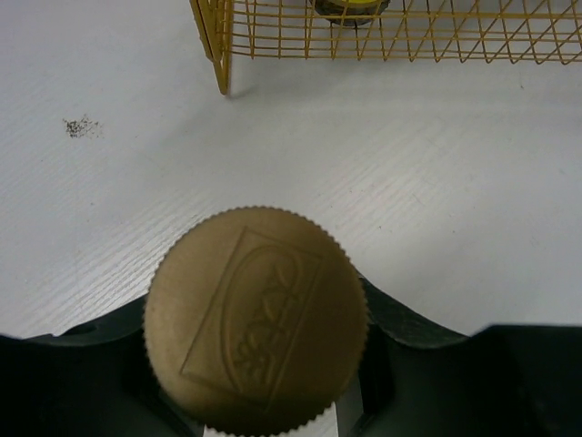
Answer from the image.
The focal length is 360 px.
Input: Is the separation between the basket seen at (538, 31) and the tool tip below 40 cm? (yes/no)
Output: yes
